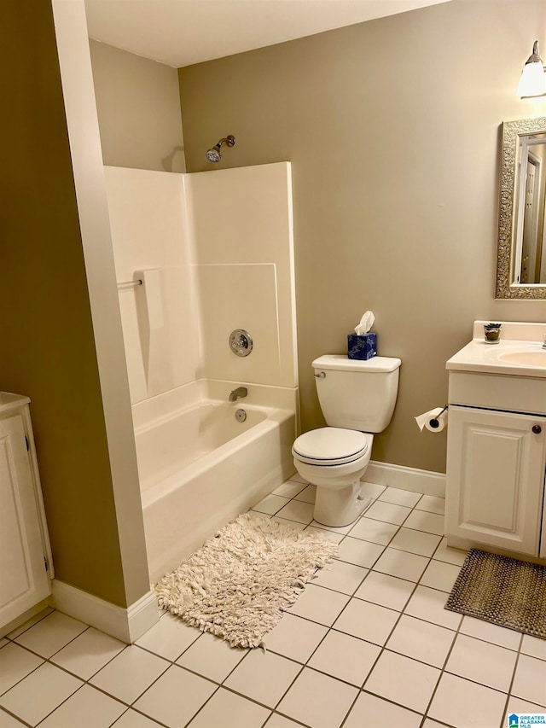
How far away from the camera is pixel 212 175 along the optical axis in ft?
10.2

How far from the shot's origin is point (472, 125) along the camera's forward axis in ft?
7.97

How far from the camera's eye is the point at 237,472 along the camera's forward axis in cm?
268

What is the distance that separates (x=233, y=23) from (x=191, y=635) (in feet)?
8.52

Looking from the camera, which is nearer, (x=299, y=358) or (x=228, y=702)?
(x=228, y=702)

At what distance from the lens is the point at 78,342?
1.77 m

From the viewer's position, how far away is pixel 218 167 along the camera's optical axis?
3.12 metres

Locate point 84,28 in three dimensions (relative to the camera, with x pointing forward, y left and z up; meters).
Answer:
(1.62, 0.55, 0.98)

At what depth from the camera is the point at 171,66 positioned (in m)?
3.07

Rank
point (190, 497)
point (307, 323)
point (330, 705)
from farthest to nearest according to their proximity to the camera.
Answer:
point (307, 323), point (190, 497), point (330, 705)

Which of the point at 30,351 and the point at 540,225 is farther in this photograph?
the point at 540,225

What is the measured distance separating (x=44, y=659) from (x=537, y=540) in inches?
72.8

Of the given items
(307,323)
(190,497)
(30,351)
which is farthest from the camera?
(307,323)

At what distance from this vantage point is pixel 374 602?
81.8 inches

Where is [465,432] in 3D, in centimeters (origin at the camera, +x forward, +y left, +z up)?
(221, -77, -27)

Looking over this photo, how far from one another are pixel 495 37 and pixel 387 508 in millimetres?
2173

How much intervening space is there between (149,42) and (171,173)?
639mm

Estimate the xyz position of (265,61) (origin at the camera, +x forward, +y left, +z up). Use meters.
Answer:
(2.85, 0.04, 1.56)

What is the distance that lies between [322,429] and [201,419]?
85 cm

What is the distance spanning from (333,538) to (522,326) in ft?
4.18

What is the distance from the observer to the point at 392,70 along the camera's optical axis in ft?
8.38

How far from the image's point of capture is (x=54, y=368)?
188cm

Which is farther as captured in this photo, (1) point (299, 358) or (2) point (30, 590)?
(1) point (299, 358)
